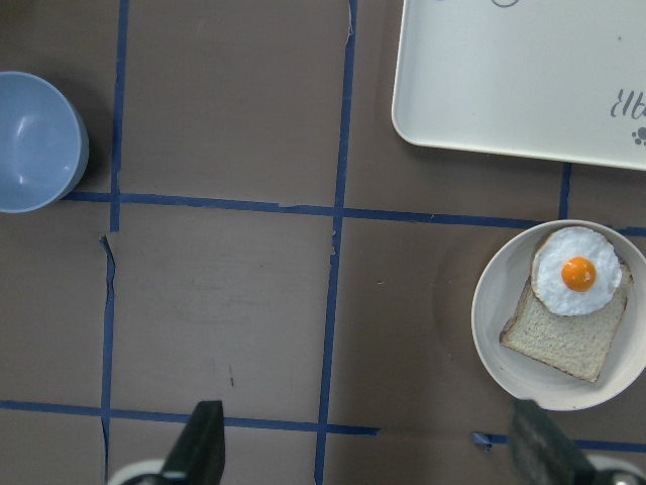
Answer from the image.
The surface at (169, 419) is at a depth of 20.5 inches.
The surface at (626, 388) is at a depth of 20.1 inches.
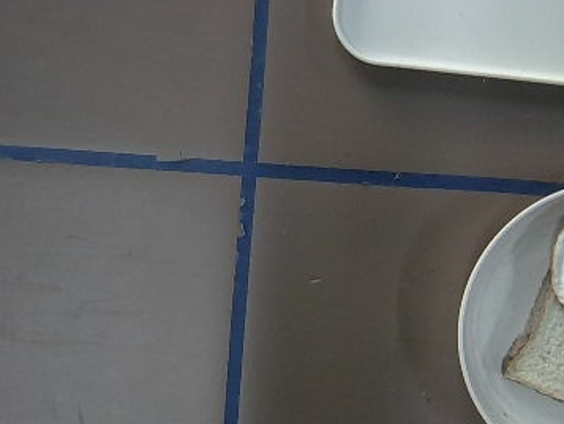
The surface at (338, 125) is at a depth of 19.9 inches.
The surface at (57, 402) is at a depth of 19.8 inches.
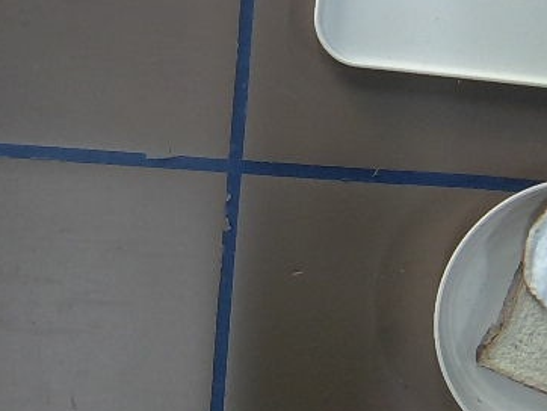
The surface at (92, 127) is at a depth of 19.5 inches.
The surface at (168, 198) is at a depth of 19.7 inches.
